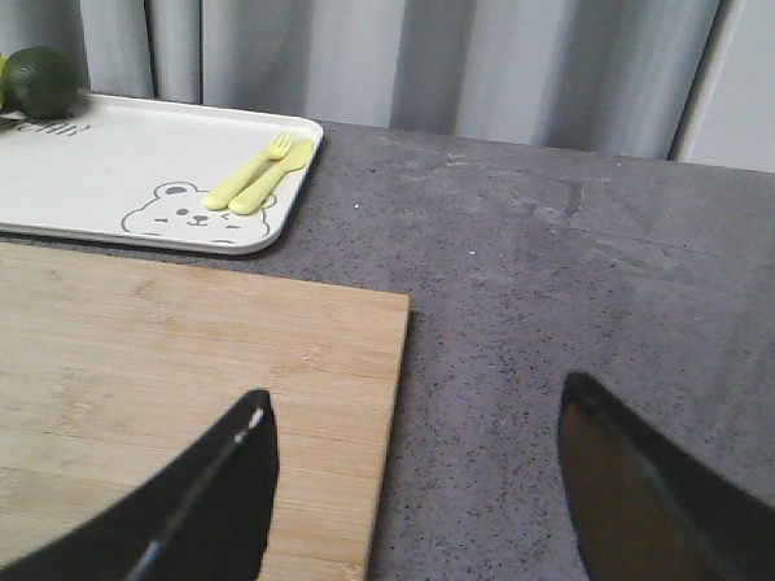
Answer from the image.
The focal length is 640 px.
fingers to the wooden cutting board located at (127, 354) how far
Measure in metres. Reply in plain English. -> From the end effector fingertips to the wooden cutting board located at (127, 354) it is 0.305 m.
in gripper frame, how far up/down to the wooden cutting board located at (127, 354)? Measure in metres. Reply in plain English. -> The up/down offset of the wooden cutting board located at (127, 354) from the tool axis, in gripper coordinates, is 0.113 m down.
